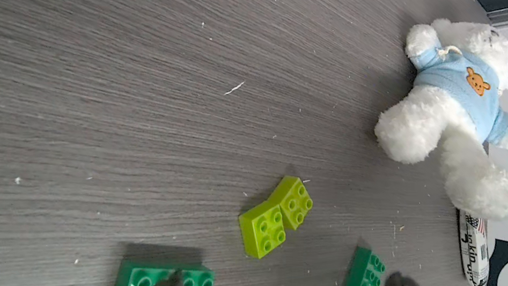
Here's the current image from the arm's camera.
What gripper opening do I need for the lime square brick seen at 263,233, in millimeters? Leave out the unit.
36
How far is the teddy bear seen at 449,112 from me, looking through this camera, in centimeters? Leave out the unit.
46.5
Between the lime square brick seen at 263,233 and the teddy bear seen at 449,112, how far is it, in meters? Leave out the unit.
0.301
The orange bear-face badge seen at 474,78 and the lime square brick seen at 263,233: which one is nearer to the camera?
lime square brick
